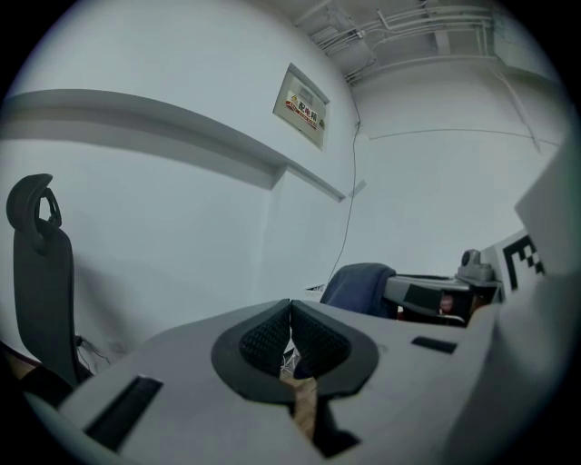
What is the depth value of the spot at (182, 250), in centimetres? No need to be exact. 54
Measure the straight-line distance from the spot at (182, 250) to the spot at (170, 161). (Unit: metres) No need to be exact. 0.41
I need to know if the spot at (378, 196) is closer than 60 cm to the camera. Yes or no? no
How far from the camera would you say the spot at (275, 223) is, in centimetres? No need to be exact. 77
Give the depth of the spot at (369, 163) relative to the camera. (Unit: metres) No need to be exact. 1.14
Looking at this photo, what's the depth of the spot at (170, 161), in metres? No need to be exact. 0.45
